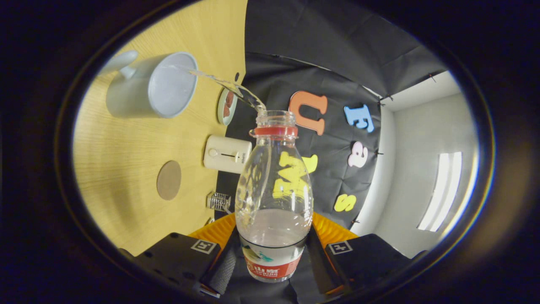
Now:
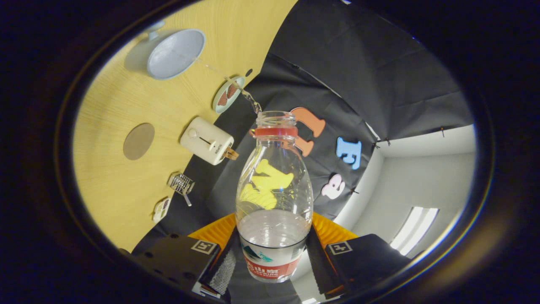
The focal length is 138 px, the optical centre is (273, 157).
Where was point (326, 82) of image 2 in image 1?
[311, 61]
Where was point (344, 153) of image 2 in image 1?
[355, 120]
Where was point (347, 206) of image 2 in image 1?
[377, 169]
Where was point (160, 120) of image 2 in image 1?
[179, 153]
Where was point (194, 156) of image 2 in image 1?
[220, 172]
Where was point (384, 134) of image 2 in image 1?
[384, 91]
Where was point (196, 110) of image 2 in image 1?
[206, 130]
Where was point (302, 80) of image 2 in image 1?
[287, 66]
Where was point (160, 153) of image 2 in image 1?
[192, 182]
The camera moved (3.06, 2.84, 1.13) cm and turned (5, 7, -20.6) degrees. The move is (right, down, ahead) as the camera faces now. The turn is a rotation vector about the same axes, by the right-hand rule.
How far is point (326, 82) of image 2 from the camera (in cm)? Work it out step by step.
In image 1: (311, 61)
Lens distortion: too large to triangulate
Estimated depth: about 85.6 cm
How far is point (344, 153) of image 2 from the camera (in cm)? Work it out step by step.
In image 1: (355, 120)
Lens distortion: too large to triangulate
Estimated depth: about 112.0 cm
